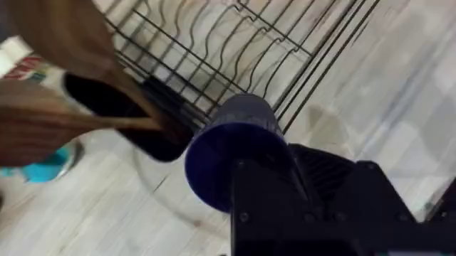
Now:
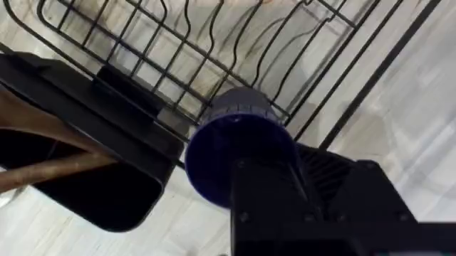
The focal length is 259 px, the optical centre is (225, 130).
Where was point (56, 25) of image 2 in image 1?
[120, 50]
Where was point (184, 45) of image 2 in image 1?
[202, 64]
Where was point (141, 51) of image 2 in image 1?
[173, 68]
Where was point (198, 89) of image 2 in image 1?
[209, 94]
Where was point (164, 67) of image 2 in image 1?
[187, 79]
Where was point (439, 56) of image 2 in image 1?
[371, 77]
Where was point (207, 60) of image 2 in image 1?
[217, 74]
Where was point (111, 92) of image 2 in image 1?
[154, 89]
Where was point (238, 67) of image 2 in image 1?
[237, 79]
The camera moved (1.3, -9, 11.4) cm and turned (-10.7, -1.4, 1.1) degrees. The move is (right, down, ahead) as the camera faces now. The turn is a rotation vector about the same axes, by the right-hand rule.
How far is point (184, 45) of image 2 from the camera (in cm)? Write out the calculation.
Match in image 1: (202, 64)
Lens distortion: small
Corrected for the turn = (202, 64) rotated by (10.7, 1.4, -1.1) degrees = (205, 10)
Disparity in y = 10 - 45 = -35 px
Pixels from centre = 10 - 130 = -120 px
Depth = (focal length · move down - pixels from centre · move ahead) / disparity = (259 · (-9) - (-120) · 11.4) / (-35) = (-2331 - (-1368)) / (-35) = -963 / (-35) = 27.5 cm
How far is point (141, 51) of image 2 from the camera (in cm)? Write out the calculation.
Match in image 1: (173, 68)
Lens distortion: small
Corrected for the turn = (173, 68) rotated by (10.7, 1.4, -1.1) degrees = (175, 15)
Disparity in y = 15 - 51 = -36 px
Pixels from centre = 15 - 130 = -115 px
Depth = (focal length · move down - pixels from centre · move ahead) / disparity = (259 · (-9) - (-115) · 11.4) / (-36) = (-2331 - (-1311)) / (-36) = -1020 / (-36) = 28.3 cm
